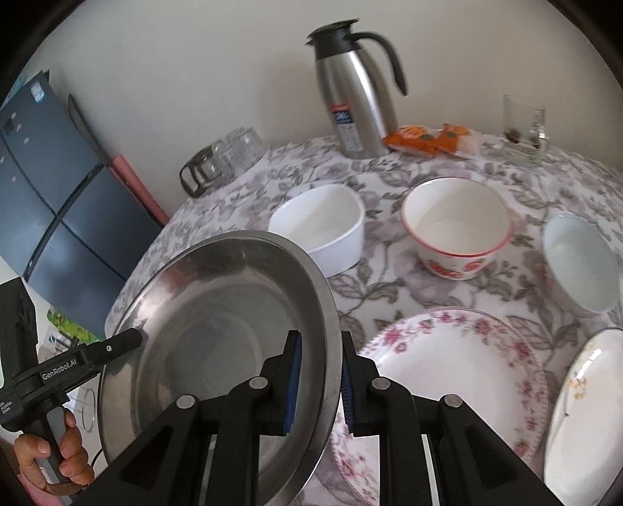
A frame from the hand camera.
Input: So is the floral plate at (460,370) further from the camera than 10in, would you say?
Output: no
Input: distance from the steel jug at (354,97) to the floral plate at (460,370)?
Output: approx 16.4in
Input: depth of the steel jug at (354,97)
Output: Somewhere near 12.7in.
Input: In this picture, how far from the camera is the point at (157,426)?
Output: Estimated at 2.0in.
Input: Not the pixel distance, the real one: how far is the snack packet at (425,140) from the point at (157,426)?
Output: Just about 18.0in.
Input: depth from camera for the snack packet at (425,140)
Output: 13.0in, roughly.
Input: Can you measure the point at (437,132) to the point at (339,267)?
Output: Around 12.4in, point to point.
